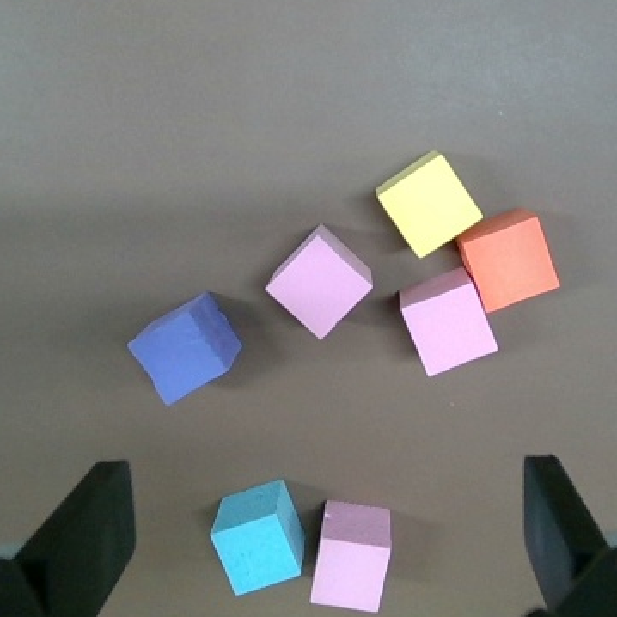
### What is the lateral distance, with direction, from the gripper tips to the purple block near (191, 346)? [mm] Use signs: + is right.
-128

### Forward distance along the gripper's axis, fingertips to the pink block near (444, 311)? [mm]
347

### How deep is the purple block near (191, 346) relative to the fingertips, in the gripper's pointing direction? [mm]
350

